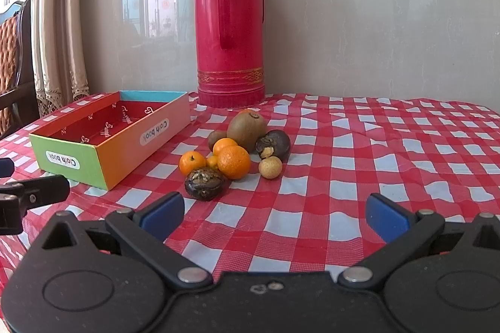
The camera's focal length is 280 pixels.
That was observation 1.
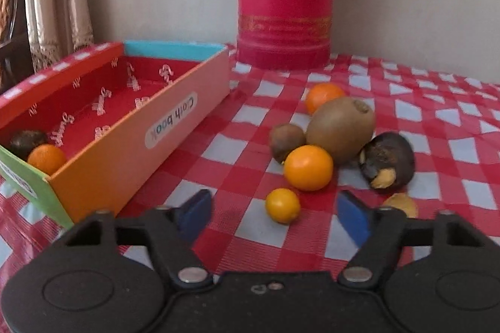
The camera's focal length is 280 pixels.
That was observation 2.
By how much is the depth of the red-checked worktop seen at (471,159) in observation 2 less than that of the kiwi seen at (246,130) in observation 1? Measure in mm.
131 millimeters.
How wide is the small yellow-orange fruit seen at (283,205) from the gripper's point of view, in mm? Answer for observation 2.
About 21 millimeters.
